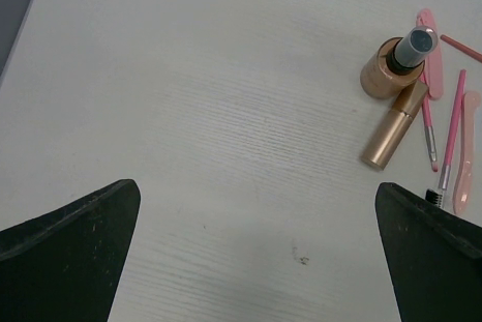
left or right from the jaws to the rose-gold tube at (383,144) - right
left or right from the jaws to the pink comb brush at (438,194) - right
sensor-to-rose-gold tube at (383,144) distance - 32 centimetres
